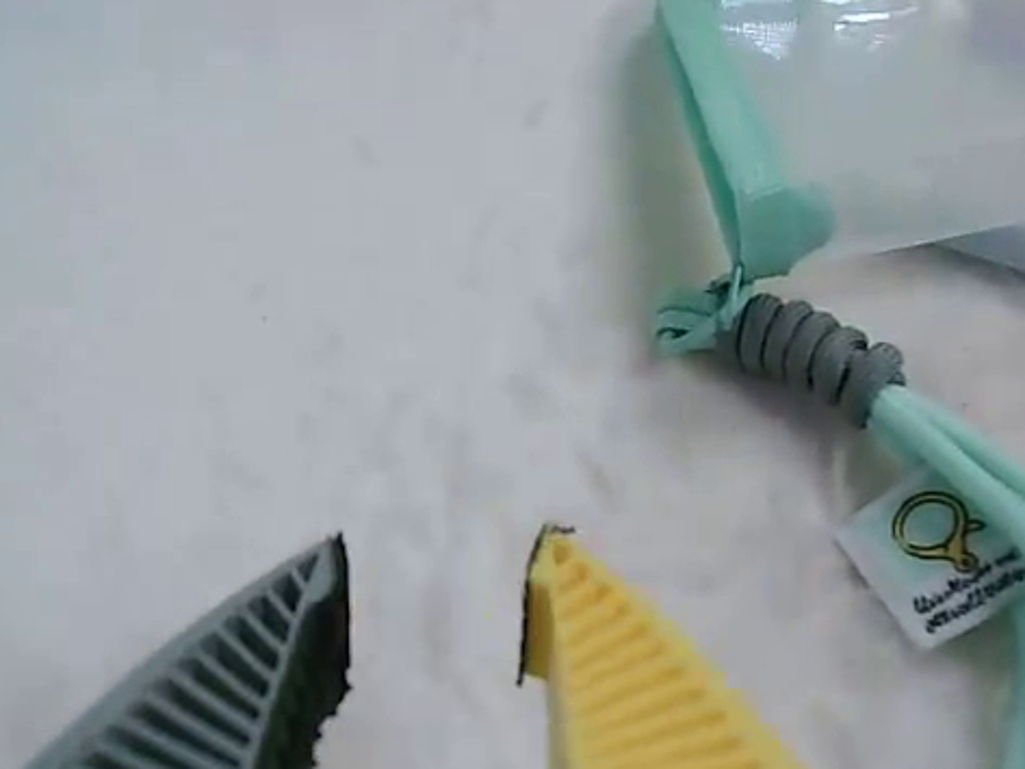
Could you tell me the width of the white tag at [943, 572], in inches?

1.0 inches

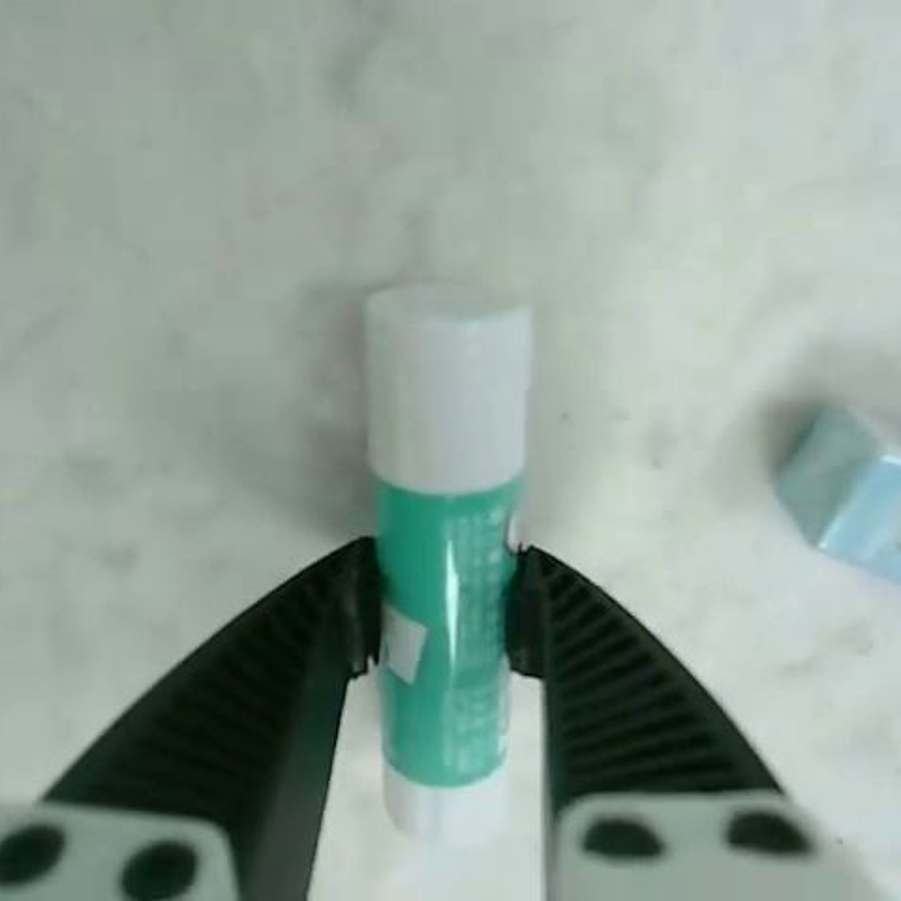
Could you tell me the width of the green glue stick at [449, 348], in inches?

0.8 inches

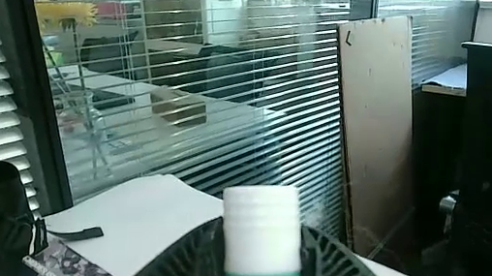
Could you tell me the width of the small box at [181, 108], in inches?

2.7 inches

